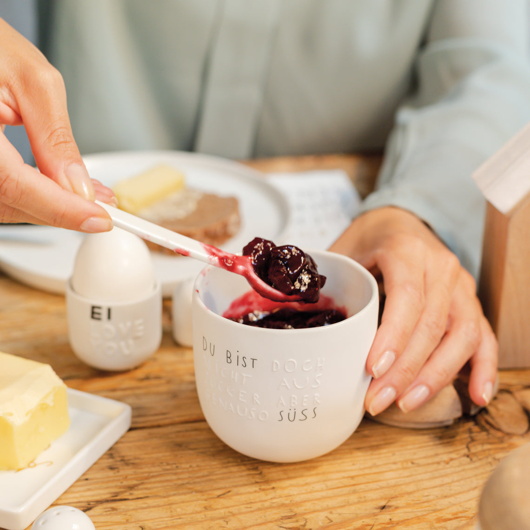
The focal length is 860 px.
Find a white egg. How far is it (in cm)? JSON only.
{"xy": [113, 267], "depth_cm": 46.3}
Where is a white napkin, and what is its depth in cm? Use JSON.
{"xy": [317, 205], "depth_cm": 70.7}
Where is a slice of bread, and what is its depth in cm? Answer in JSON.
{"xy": [178, 207], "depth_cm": 68.1}
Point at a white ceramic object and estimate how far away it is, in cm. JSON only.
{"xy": [284, 367], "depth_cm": 38.2}
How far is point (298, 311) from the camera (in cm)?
45.1
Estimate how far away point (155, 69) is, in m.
0.764
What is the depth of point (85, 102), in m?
0.738
